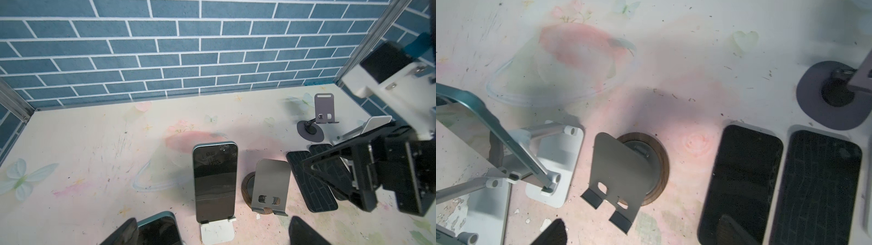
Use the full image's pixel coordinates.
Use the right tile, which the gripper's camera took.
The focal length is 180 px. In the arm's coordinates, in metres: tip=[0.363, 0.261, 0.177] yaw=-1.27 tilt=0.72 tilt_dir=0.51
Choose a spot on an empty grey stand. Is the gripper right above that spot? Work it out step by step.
Empty grey stand: pixel (622, 174)
Spot straight below the gripper: (658, 190)
Error right in the picture ≈ -0.031 m
Error up in the picture ≈ 0.020 m
Picture right, in the arm's axes = (cos(yaw), sin(yaw)) = (cos(-1.27), sin(-1.27)) = (0.296, -0.955)
Picture up, in the arm's axes = (-sin(yaw), cos(yaw)) = (0.955, 0.296)
Move = error right · picture right + error up · picture up = -0.031 · (0.296, -0.955) + 0.020 · (0.955, 0.296) = (0.010, 0.036) m
Target = tip + move = (0.363, 0.261) + (0.010, 0.036) = (0.373, 0.297) m
Distance to move = √(0.010² + 0.036²) = 0.037 m
Lined up (within 0.02 m)? 0.037 ≥ 0.02, so no
